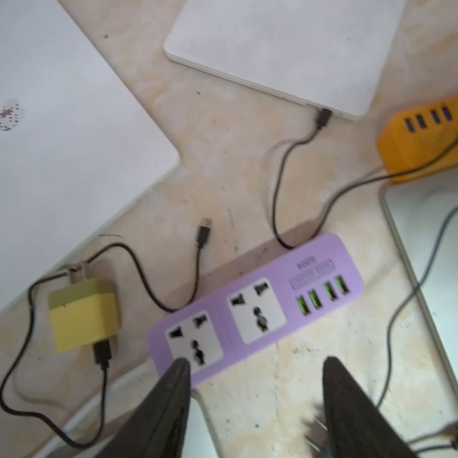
**Question:** Align with the purple power strip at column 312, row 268: left or right?
[a] right
[b] left
**Answer:** [a]

**Question:** How far off are the gripper fingertips from the yellow charger block at column 83, row 306?
[a] 167 mm
[b] 237 mm
[c] 472 mm
[d] 334 mm
**Answer:** [a]

**Question:** What forward distance along the gripper's axis separates the fingertips from the purple power strip?
[a] 93 mm
[b] 150 mm
**Answer:** [a]

